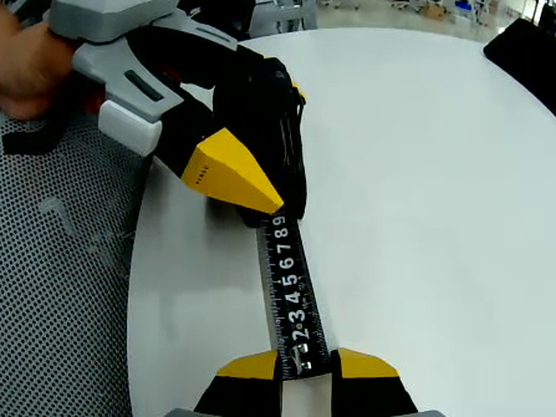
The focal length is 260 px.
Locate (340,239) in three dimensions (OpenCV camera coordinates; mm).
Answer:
(38, 19, 157)

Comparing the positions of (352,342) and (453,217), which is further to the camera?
(453,217)

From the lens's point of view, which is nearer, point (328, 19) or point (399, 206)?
point (399, 206)

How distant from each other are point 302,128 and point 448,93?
179 mm

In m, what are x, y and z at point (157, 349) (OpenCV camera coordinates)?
(-0.077, 0.085, 0.134)

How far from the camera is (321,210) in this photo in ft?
0.561

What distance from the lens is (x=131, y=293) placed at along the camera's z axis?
15.8 cm

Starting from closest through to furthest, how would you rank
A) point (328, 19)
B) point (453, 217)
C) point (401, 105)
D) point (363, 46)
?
point (453, 217) < point (401, 105) < point (363, 46) < point (328, 19)

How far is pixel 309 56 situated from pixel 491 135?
9.91 inches

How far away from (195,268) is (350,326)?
0.101 meters

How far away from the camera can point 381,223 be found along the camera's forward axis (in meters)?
0.159

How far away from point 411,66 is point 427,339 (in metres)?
0.313

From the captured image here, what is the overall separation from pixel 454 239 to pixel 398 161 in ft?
0.243

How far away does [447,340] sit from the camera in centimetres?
11.1

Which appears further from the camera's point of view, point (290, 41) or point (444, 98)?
point (290, 41)

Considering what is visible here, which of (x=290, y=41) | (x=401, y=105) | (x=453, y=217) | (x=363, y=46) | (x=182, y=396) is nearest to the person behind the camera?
(x=182, y=396)

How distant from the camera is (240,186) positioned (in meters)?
0.125

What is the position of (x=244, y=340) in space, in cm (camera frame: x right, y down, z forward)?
(-2.0, 7.2, 13.2)

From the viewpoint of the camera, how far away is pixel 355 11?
8.843 ft

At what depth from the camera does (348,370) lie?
0.264 ft

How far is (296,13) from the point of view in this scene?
80.3 cm

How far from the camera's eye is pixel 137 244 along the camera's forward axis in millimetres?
180

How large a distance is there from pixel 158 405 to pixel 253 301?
0.092 meters
